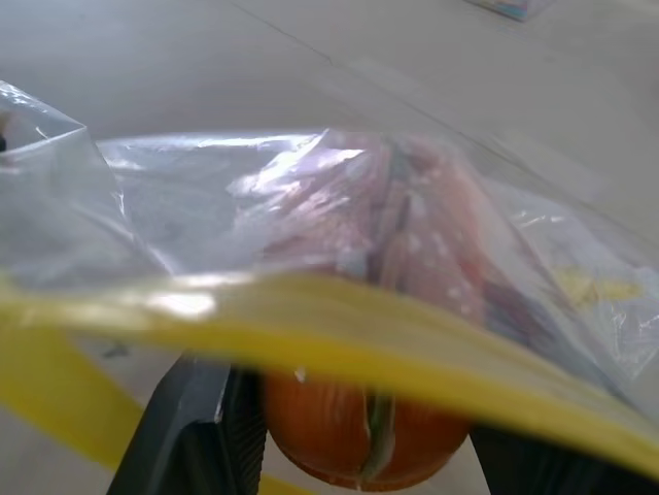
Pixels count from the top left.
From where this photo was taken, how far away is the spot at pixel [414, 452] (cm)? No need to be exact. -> 7 cm
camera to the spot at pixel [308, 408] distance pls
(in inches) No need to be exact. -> 3 in
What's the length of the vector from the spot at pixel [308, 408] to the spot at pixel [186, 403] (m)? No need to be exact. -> 0.02 m
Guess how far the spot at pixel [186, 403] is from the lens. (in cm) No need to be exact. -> 6 cm
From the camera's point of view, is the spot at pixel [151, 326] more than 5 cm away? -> Yes
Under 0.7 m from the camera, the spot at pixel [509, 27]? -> Yes
